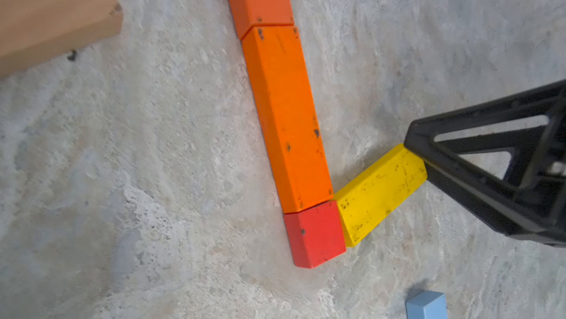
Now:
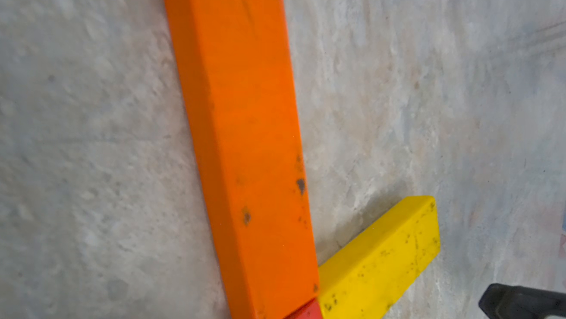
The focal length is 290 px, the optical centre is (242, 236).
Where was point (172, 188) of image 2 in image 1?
[249, 138]
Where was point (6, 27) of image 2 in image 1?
[186, 71]
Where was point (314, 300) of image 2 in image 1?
[332, 200]
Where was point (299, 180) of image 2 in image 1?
[315, 129]
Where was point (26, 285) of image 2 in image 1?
[194, 178]
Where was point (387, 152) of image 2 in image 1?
[379, 119]
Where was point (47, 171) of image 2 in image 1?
[200, 129]
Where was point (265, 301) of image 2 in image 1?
[301, 193]
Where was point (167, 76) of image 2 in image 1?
[245, 84]
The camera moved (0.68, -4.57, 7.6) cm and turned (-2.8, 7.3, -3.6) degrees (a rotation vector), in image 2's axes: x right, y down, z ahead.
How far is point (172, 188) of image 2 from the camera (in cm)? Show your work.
In image 1: (249, 138)
Lens distortion: small, but non-square pixels can throw off triangulation
Estimated depth ≈ 7.9 cm
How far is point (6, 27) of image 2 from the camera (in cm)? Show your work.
In image 1: (186, 71)
Lens distortion: small, but non-square pixels can throw off triangulation
Estimated depth ≈ 5.7 cm
